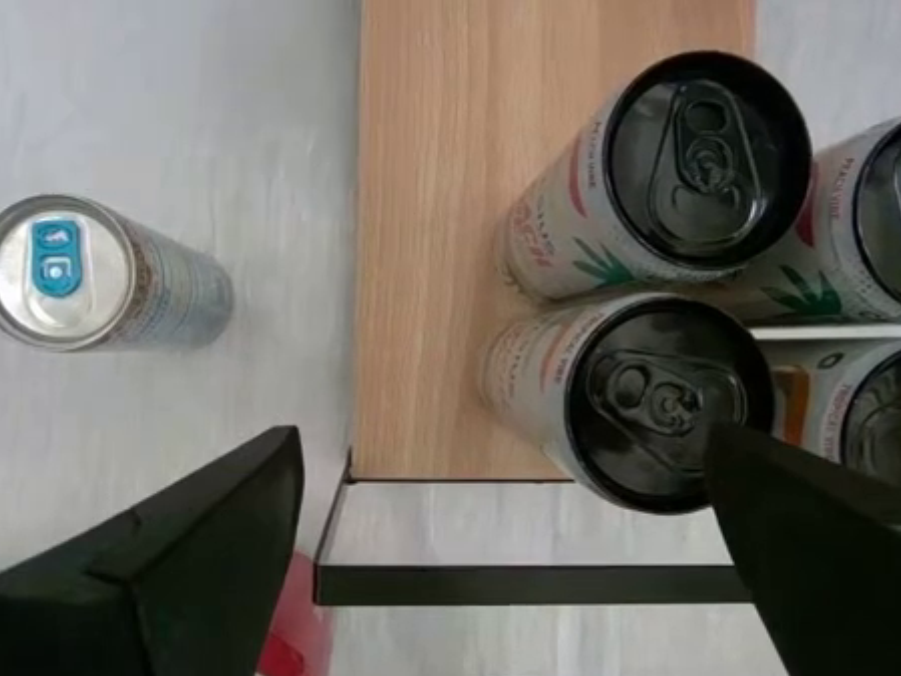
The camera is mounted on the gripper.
**Question:** Would denying that the blue-topped can located at (x=91, y=285) is to the left of the dark-topped can located at (x=617, y=376) be a mistake?
**Answer:** Yes.

**Question:** If you cut out the blue-topped can located at (x=91, y=285) and the dark-topped can located at (x=617, y=376) and pasted them in a row keeping their left-to-right order, which would be leftmost, the dark-topped can located at (x=617, y=376) or the blue-topped can located at (x=91, y=285)?
**Answer:** The blue-topped can.

